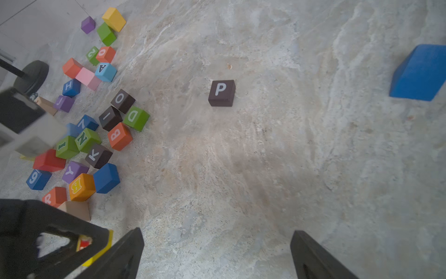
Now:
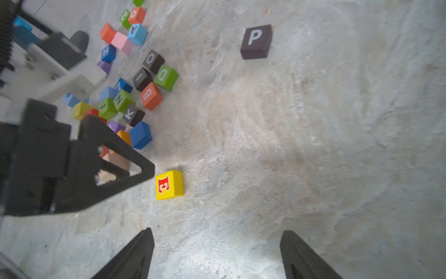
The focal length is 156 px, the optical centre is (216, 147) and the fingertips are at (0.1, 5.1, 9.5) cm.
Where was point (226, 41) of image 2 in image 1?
[195, 88]
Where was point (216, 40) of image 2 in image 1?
[186, 86]
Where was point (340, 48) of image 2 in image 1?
[289, 104]
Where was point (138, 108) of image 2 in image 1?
[104, 147]
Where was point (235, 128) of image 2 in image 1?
[206, 171]
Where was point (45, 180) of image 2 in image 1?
out of view
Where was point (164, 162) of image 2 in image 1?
[134, 207]
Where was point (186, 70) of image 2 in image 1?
[157, 112]
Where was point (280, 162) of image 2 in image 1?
[249, 205]
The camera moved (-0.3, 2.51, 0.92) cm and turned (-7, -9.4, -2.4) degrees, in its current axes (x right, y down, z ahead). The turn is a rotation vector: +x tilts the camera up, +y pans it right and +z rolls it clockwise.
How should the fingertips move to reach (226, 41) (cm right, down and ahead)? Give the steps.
Same point in image 1: (195, 88)
Lens distortion: small, but non-square pixels can throw off triangulation
Estimated depth ≈ 21.9 cm
Right of the camera ≈ 1.4 cm
Down from the camera ≈ -13.9 cm
Offset = (right, down, depth) - fingertips = (1.4, -13.9, 21.9) - (0.1, 5.1, 9.5) = (1.3, -19.0, 12.4) cm
If I closed now, would that point be between the fingertips? no
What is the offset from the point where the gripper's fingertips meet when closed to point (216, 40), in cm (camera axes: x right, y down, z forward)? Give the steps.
Same point in image 1: (186, 86)
Lens distortion: small, but non-square pixels can throw off triangulation
Estimated depth ≈ 22.9 cm
Right of the camera ≈ 0.0 cm
Down from the camera ≈ -14.6 cm
Offset = (right, down, depth) - fingertips = (0.0, -14.6, 22.9) - (0.1, 5.1, 9.5) = (-0.1, -19.7, 13.4) cm
If I closed now, would that point be between the fingertips? no
